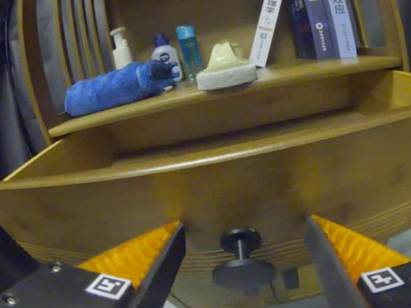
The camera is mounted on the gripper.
Operator: From where this photo was taken, how far away is the brown wooden drawer @ (247, 180)?
[a] 14.3 centimeters [b] 26.3 centimeters [c] 7.8 centimeters [d] 4.2 centimeters
Robot: [a] 14.3 centimeters
Operator: From where this photo was taken, how far away is the blue rolled towel @ (114, 86)?
[a] 67.3 centimeters [b] 8.6 centimeters [c] 33.9 centimeters [d] 17.0 centimeters
Robot: [c] 33.9 centimeters
Operator: From where this photo was taken, how far away is the cream sponge @ (225, 72)?
[a] 25.5 centimeters [b] 15.2 centimeters
Robot: [a] 25.5 centimeters
Operator: From where this photo was taken, how far away is point (188, 93)?
[a] 46.9 centimeters [b] 30.0 centimeters
Robot: [b] 30.0 centimeters
Operator: From where this photo was taken, how far away is the white book @ (271, 15)?
[a] 18.9 centimeters [b] 37.6 centimeters [c] 9.5 centimeters [d] 74.8 centimeters
Robot: [b] 37.6 centimeters
Operator: From where this photo was taken, how far away is point (127, 4)?
[a] 106.7 centimeters [b] 52.3 centimeters
Robot: [b] 52.3 centimeters
Operator: Can you tell if point (88, 138) is more than 20 centimeters away from the camera?
[a] Yes [b] No
Robot: [a] Yes
Operator: Camera-to-point (103, 33) range?
[a] 97.6 centimeters [b] 51.6 centimeters
Robot: [b] 51.6 centimeters
